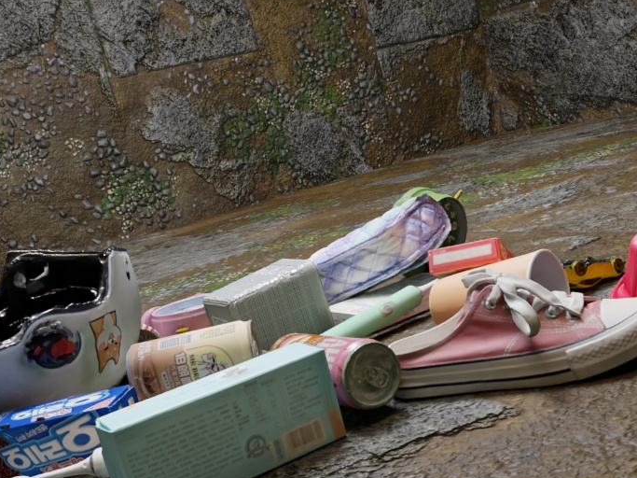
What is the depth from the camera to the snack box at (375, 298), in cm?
101.6
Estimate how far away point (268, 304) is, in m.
0.936
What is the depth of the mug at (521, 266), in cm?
83.7
